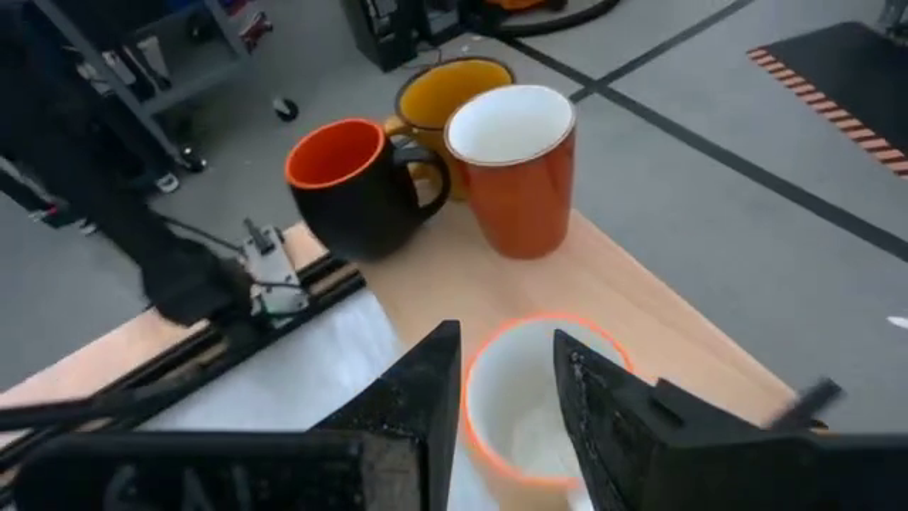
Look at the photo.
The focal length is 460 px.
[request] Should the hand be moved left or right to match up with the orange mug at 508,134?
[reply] Easy: right.
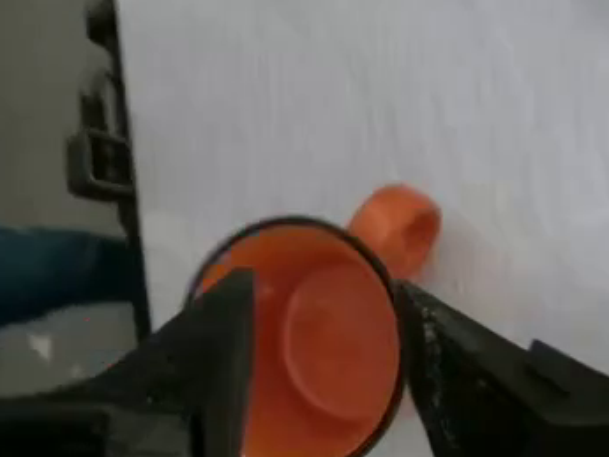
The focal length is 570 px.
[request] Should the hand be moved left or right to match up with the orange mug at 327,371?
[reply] Easy: right.
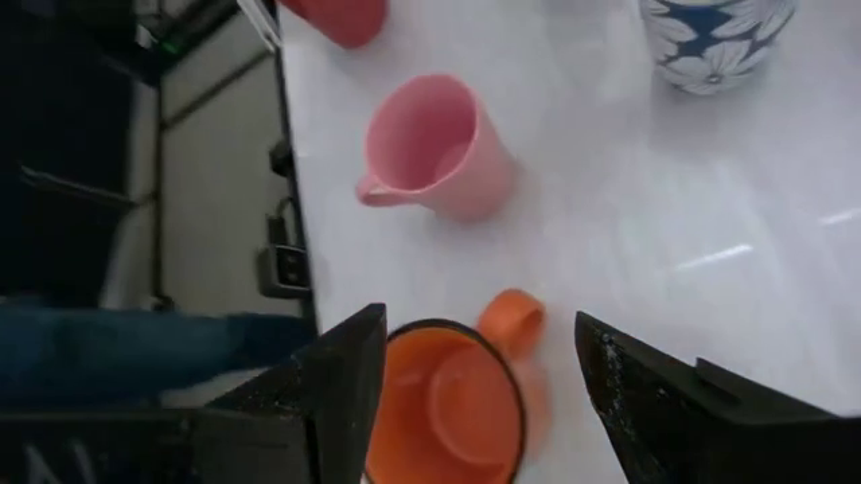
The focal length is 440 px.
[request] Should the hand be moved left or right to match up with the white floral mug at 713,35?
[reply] Easy: right.
